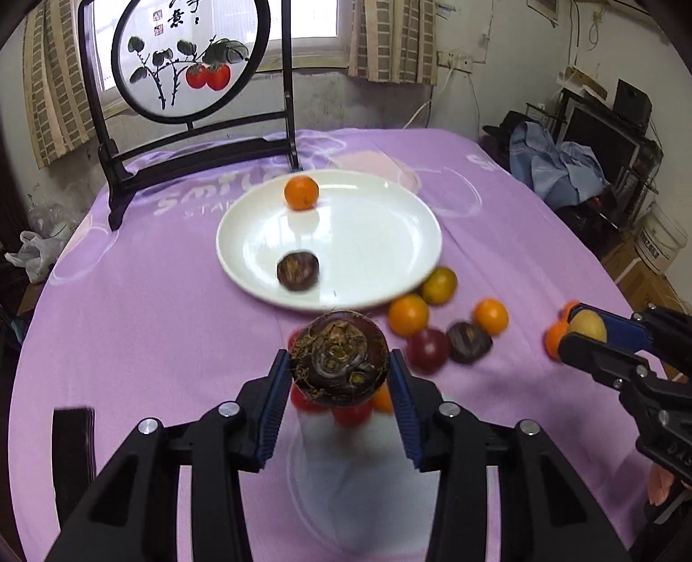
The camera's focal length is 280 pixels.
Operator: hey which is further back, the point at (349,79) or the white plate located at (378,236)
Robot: point at (349,79)
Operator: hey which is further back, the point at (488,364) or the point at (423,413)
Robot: point at (488,364)
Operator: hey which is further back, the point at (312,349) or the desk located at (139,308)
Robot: desk located at (139,308)
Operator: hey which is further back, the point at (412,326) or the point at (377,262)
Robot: point at (377,262)
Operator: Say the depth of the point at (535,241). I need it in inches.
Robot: 14
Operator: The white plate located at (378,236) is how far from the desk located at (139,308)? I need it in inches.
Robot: 12
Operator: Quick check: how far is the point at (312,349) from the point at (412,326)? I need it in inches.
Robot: 6
